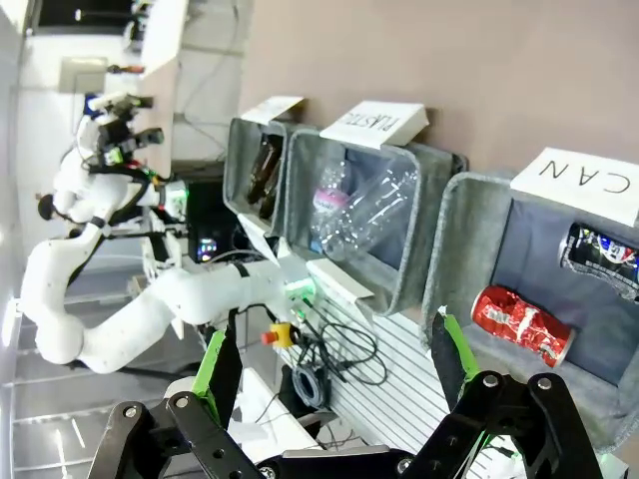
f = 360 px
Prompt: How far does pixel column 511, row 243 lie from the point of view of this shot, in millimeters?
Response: 397 mm

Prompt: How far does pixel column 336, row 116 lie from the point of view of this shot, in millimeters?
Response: 624 mm

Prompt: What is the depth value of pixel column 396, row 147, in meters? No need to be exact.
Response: 0.42 m

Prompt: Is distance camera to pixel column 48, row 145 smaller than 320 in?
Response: yes

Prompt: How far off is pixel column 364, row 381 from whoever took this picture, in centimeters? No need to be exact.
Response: 67 cm

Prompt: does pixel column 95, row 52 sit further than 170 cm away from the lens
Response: yes

